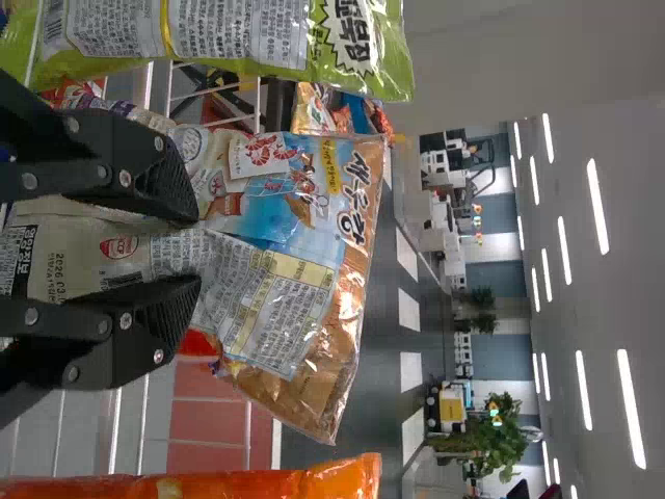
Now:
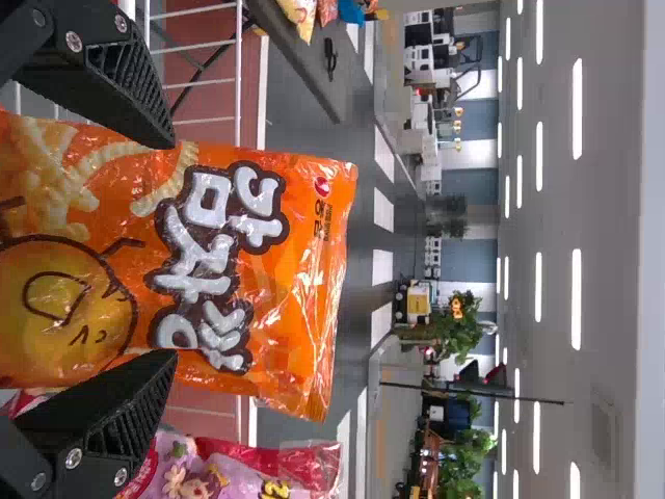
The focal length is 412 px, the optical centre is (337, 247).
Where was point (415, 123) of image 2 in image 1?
[435, 223]
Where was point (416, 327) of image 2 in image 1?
[451, 437]
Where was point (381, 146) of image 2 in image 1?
[403, 245]
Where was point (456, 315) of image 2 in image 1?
[495, 422]
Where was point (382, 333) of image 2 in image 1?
[415, 445]
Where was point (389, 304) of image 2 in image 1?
[420, 410]
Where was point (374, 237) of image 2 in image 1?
[400, 339]
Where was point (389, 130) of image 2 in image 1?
[409, 230]
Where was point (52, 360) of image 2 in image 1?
out of view
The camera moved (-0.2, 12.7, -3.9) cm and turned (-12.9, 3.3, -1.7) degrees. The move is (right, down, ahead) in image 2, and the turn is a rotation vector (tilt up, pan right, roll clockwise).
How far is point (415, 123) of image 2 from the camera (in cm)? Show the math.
Same point in image 1: (435, 223)
Lens distortion: small
Without the rotation = (435, 223) rotated by (12.9, -3.3, 1.7) degrees = (416, 131)
Disparity in y = 131 - 123 = 8 px, too small to triangulate
Depth by eye ≈ 694.5 cm
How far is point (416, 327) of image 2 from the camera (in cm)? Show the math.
Same point in image 1: (451, 437)
Lens distortion: small
Without the rotation = (451, 437) rotated by (12.9, -3.3, 1.7) degrees = (415, 334)
Disparity in y = 334 - 327 = 7 px, too small to triangulate
Depth by eye ≈ 696.5 cm
